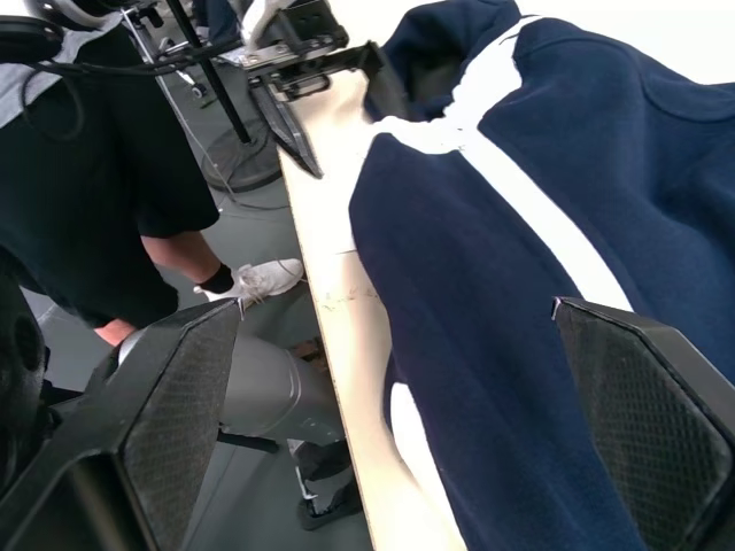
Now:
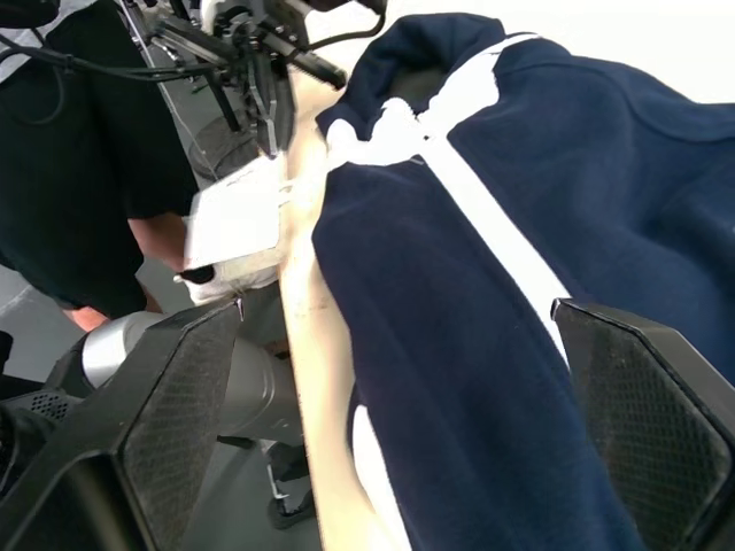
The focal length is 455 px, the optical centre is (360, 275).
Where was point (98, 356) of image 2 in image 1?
hidden
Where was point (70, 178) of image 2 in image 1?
[94, 194]
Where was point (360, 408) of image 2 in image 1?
[397, 385]
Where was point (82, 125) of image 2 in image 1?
[103, 143]
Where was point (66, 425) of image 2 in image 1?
on the gripper
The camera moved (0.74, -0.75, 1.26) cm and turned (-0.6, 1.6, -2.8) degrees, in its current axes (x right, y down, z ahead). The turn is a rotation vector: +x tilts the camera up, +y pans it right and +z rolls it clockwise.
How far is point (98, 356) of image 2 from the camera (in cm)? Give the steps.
Same point in image 1: hidden, so can't triangulate
Depth ≈ 37.1 cm
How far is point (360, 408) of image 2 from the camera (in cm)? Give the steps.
Same point in image 1: (397, 385)
Lens distortion: small
With the camera's turn undone = (397, 385) rotated by (0.6, -1.6, 2.8) degrees = (379, 381)
Disparity in y = 381 - 408 = -27 px
Pixels from centre = 381 - 275 = 106 px
Depth = (focal length * move down - pixels from centre * move ahead) / disparity = (455 * (-0.75) - 106 * 1.26) / (-27) = (-341.25 - 133.56) / (-27) = -474.81 / (-27) = 17.6 cm
